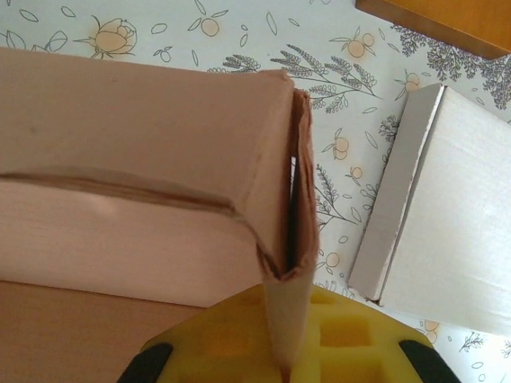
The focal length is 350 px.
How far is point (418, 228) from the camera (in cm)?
19.7
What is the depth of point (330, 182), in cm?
21.1
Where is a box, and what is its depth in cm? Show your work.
Location: (462, 248)
Opposite edges: (454, 322), (509, 125)
Size in the image = √((509 - 454)² + (322 - 125)²) = 205 px
Real size ≈ 12.8 cm
Depth = focal length · real size / size in the image = 350 · 12.8 / 205 = 21.9 cm
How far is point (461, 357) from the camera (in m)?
0.251
